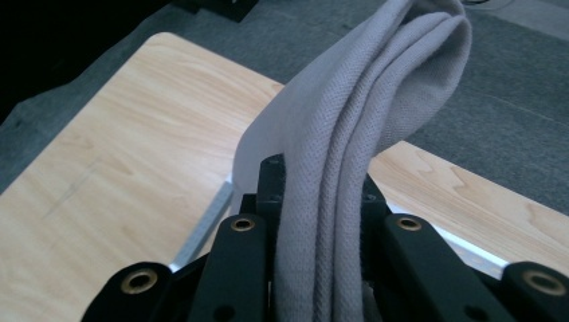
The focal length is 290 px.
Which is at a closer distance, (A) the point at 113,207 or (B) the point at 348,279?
(B) the point at 348,279

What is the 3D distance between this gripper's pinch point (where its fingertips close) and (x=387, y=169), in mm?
238

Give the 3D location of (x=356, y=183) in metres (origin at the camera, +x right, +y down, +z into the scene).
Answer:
(0.019, 0.006, 0.075)

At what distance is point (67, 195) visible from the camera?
347 millimetres

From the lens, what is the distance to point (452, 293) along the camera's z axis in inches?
1.99

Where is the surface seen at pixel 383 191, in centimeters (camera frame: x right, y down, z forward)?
(10.8, 3.3, 31.7)

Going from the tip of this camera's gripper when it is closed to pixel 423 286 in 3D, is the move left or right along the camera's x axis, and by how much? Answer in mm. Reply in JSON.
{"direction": "right", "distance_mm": 16}

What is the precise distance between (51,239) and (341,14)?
4.344ft

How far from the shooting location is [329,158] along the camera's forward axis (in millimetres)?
77

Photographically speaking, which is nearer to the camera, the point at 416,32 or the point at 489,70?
the point at 416,32

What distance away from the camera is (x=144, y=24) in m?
1.377

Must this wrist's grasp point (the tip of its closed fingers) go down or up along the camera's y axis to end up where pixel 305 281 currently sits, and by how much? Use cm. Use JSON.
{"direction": "down", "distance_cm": 2.1}

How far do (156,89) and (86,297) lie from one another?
26.0 centimetres

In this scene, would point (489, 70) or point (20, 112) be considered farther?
point (20, 112)

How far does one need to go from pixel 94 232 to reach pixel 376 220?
0.351 metres

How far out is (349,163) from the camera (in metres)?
0.077

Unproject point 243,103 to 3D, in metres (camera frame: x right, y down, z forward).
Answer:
(-0.052, -0.073, 0.375)

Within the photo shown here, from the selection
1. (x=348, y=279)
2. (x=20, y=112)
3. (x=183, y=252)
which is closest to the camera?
(x=348, y=279)

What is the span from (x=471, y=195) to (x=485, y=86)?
1027 mm

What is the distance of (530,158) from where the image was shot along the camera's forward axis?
985 millimetres

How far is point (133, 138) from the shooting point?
0.369m

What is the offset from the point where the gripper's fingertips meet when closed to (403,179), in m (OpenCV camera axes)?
(0.122, 0.014, 0.207)

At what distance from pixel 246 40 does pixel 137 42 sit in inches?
20.19

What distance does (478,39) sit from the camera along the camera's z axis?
1.183 metres

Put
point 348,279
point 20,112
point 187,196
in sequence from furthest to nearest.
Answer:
1. point 20,112
2. point 187,196
3. point 348,279

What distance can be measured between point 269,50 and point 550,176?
1.123m

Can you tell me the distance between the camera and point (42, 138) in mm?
1194
